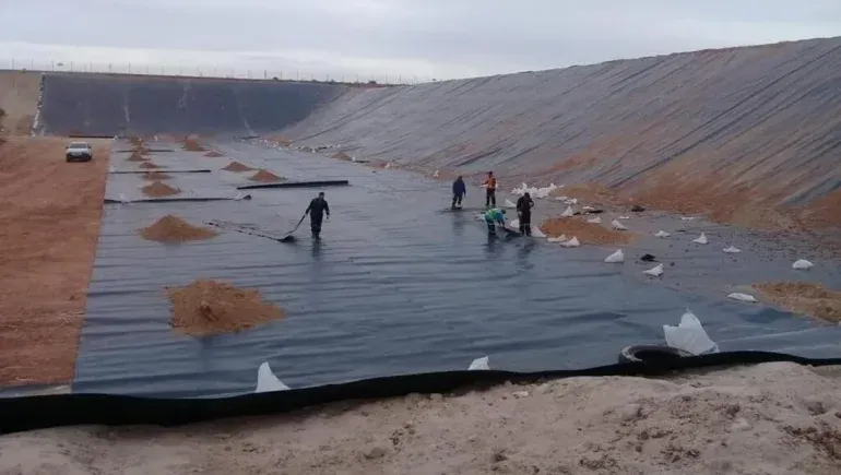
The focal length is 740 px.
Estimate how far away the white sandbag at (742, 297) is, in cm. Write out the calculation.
Opposite edges: (727, 294), (757, 301)
Actual span ≈ 40.8 cm
Span in the image = √((757 − 727)² + (301 − 294)²) = 31 px
Distance from the camera = focal length × actual span ÷ span in the image = 740 × 40.8 ÷ 31 = 973.9 cm
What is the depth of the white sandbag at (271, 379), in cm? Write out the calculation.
Opposite edges: (255, 388), (290, 388)
Actual span ≈ 30.9 cm
Span in the image = 290 − 255 = 35 px
Distance from the camera = focal length × actual span ÷ span in the image = 740 × 30.9 ÷ 35 = 653.3 cm
